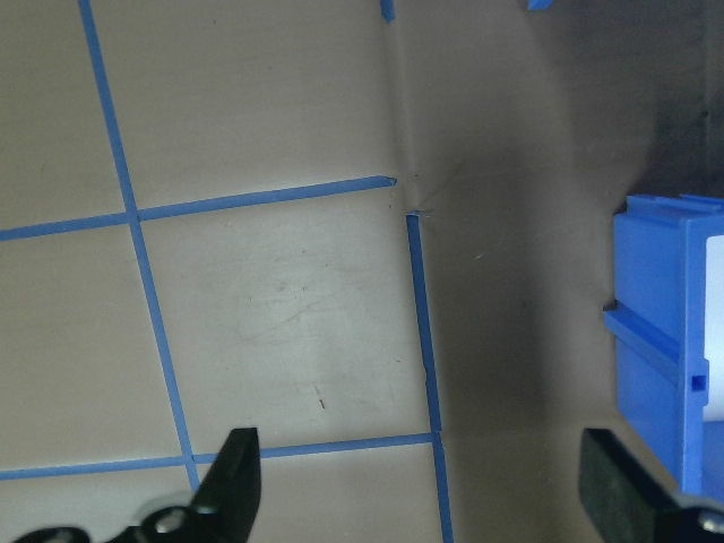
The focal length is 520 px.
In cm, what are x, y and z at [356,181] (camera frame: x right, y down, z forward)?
(-0.8, -7.6, 43.8)

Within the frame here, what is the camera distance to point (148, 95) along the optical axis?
43.3 cm

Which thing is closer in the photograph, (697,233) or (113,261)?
(697,233)

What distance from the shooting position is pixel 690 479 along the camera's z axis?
352 mm

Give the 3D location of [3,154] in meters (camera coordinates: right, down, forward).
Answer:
(-0.315, -0.102, 0.452)

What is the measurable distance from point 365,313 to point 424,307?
0.052 metres

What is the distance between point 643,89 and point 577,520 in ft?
1.277

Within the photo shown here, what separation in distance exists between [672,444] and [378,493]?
0.262 metres

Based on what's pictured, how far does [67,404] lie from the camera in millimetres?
503

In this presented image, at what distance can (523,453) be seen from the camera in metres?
0.484

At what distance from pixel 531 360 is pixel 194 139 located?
0.348 m

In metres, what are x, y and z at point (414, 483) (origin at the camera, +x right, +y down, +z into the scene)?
(0.046, 0.202, 0.498)

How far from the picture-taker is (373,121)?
0.427 meters

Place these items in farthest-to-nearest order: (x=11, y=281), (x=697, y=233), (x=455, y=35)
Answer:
(x=11, y=281) > (x=455, y=35) > (x=697, y=233)

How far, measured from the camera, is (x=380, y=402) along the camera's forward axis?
1.581 ft

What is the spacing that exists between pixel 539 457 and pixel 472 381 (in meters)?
0.098

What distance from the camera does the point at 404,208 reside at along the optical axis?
441mm

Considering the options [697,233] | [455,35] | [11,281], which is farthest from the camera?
[11,281]

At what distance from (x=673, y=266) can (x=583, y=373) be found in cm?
15.4

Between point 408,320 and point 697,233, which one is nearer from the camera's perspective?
point 697,233

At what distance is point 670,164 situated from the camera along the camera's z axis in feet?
1.375

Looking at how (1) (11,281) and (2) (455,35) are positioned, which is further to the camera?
(1) (11,281)

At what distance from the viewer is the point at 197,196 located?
0.450m
